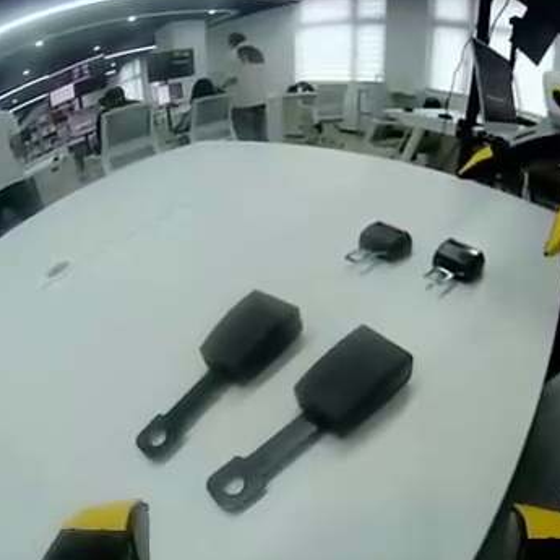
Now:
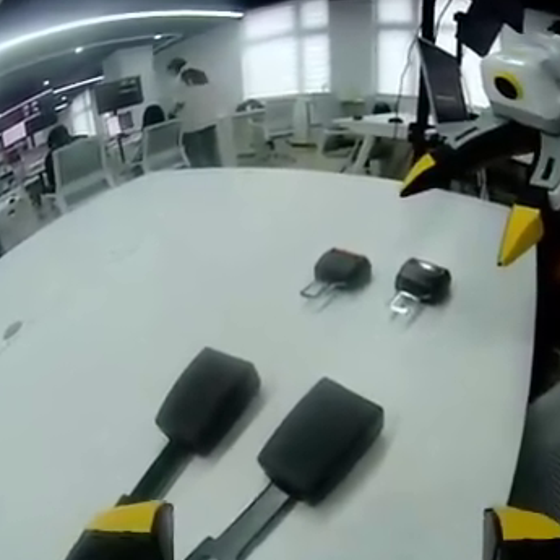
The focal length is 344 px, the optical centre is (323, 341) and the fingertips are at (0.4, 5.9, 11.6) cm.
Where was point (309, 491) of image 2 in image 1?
[338, 423]
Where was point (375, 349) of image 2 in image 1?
[410, 312]
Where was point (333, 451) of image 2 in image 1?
[363, 389]
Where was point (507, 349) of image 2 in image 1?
[531, 331]
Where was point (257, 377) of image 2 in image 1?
[300, 320]
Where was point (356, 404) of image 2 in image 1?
[389, 351]
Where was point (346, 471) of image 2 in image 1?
[374, 409]
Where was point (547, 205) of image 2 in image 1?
out of view
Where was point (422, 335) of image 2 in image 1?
[454, 306]
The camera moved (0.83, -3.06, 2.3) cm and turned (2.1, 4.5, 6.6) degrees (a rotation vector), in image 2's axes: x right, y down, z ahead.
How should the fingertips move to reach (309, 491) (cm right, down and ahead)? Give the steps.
In image 1: (338, 423)
Lens distortion: too large to triangulate
Estimated depth: about 18.6 cm
Right of the camera: about -0.8 cm
Down from the camera: about 8.7 cm
From the fingertips = (right, down, depth) - fingertips = (-0.8, 8.7, 18.6) - (0.4, 5.9, 11.6) = (-1.2, 2.8, 7.0) cm
Is that point where the fingertips would close? no
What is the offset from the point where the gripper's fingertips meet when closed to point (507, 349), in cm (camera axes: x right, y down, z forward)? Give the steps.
In image 1: (531, 331)
Lens distortion: too large to triangulate
Estimated depth: about 29.4 cm
Right of the camera: about 17.5 cm
Down from the camera: about 0.8 cm
From the fingertips = (right, down, depth) - fingertips = (17.5, 0.8, 29.4) - (0.4, 5.9, 11.6) = (17.1, -5.1, 17.8) cm
Is that point where the fingertips would close? no
